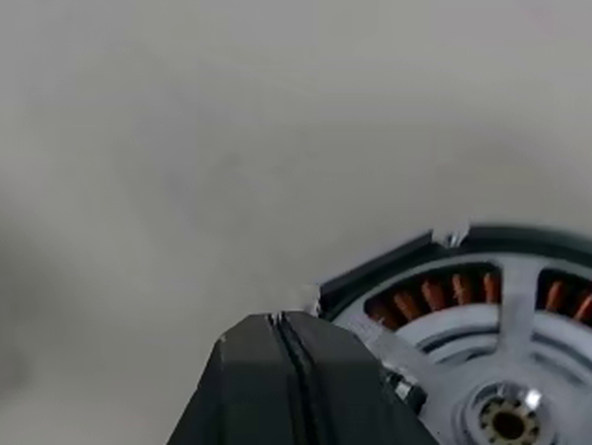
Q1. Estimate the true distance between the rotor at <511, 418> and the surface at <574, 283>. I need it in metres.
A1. 0.030 m

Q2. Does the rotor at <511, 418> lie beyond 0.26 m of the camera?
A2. no

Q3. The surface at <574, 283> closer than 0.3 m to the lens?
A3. yes

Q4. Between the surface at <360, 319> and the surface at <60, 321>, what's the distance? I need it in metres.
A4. 0.096 m

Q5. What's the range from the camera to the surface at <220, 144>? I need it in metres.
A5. 0.218 m

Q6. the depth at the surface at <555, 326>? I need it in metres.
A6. 0.126 m

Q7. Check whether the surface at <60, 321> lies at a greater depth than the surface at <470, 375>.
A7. yes

